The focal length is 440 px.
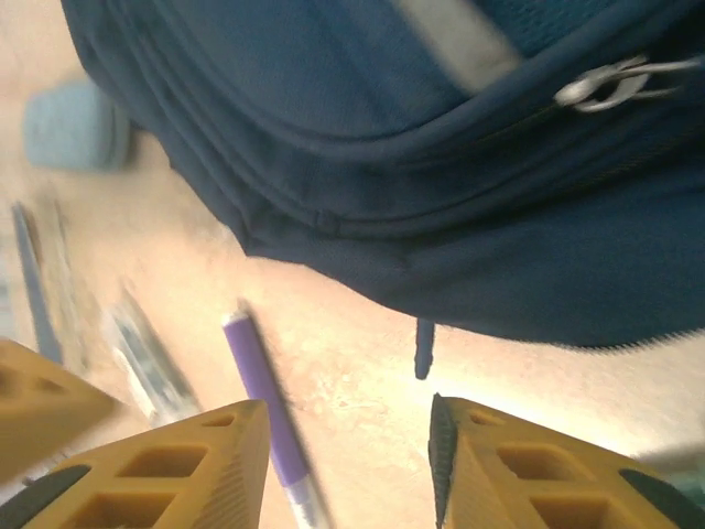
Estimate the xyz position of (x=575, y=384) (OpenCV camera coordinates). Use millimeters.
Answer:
(74, 40, 141)

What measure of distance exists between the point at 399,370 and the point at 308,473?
0.095 m

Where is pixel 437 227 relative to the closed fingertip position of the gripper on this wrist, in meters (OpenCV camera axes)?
(0.021, -0.042, 0.011)

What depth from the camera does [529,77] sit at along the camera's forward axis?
7.7cm

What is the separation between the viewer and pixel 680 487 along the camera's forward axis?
0.121 m

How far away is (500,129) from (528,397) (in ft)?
0.340

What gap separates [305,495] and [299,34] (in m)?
0.226

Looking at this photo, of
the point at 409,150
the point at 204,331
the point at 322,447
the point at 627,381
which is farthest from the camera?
the point at 204,331

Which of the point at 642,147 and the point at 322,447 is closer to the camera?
the point at 642,147

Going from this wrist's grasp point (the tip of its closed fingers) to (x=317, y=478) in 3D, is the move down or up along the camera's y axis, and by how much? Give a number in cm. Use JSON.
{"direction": "down", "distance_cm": 8.4}

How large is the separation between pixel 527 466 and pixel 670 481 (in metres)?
0.086

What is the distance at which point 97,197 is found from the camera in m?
0.364

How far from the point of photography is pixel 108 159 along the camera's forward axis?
0.301 metres

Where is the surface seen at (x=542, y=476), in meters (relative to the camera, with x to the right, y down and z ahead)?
(0.033, 0.037, 0.073)

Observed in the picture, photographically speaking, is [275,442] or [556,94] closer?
[556,94]

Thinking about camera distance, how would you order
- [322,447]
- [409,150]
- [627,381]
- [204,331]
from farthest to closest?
[204,331], [322,447], [627,381], [409,150]

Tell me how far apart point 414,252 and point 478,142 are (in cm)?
3.0

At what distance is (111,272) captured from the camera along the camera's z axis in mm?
368

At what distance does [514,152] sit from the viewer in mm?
90

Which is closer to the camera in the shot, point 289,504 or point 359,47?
point 359,47

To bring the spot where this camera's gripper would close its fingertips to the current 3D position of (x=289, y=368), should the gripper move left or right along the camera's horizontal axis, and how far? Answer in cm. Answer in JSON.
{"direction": "left", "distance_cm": 3.4}

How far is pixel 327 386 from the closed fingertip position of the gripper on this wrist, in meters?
0.127

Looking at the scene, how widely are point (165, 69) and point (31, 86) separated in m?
0.391

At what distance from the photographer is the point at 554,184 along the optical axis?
0.090 meters

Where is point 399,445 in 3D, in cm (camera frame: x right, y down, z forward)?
(2.2, 8.2, 19.3)

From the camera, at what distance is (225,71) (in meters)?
0.118

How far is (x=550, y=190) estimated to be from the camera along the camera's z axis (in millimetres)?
91
